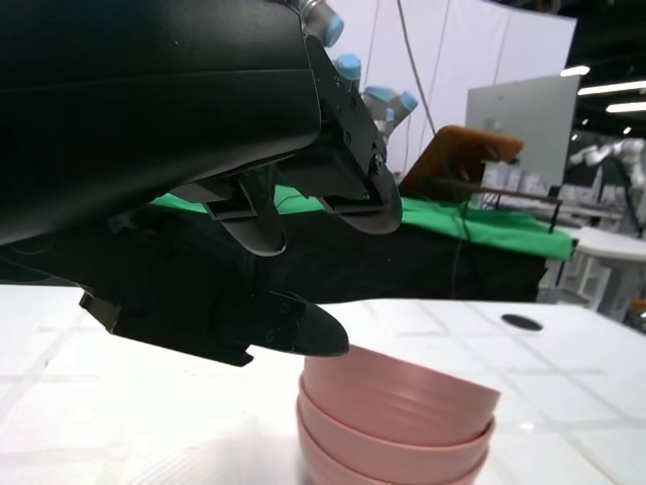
farthest of point (66, 397) and point (624, 382) = point (624, 382)
point (262, 397) depth value (cm) = 33.5
point (63, 425) depth value (cm) = 27.1
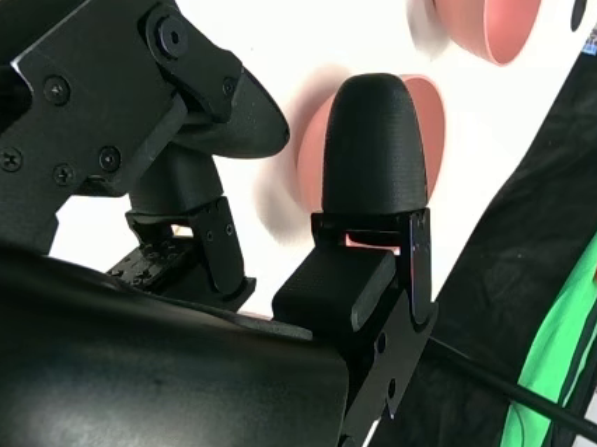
farthest of point (349, 41) and point (508, 335) = point (508, 335)
point (282, 213) depth value (cm) = 36.2
point (400, 421) depth value (cm) = 86.0
